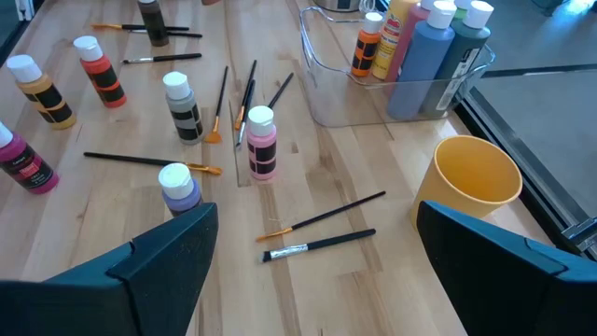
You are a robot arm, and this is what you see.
gripper to the red bottle at x=96, y=63: go left or go right? I'd say left.
how far is the grey-labelled bottle at x=179, y=92 off the gripper centerline, left or right? Report lengths in centimetres. 14.7 centimetres to the left, roughly.
Estimate how much forward motion is left before the fingertips come level with the purple bottle at x=181, y=192. Report lengths in centimetres. Estimated 14.7 centimetres.
L/R offset to the magenta bottle at x=23, y=164 from the tips? Report lengths in centimetres. Roughly 30.4 centimetres to the left for the magenta bottle at x=23, y=164.
Camera distance of the red bottle at x=96, y=63? Report lengths in centimetres. About 39.9 centimetres.
The gripper needs to line up with the pink bottle at x=262, y=127; what side-to-side move does that take? Report lengths in centimetres. Roughly 4.6 centimetres to the left for the pink bottle at x=262, y=127.
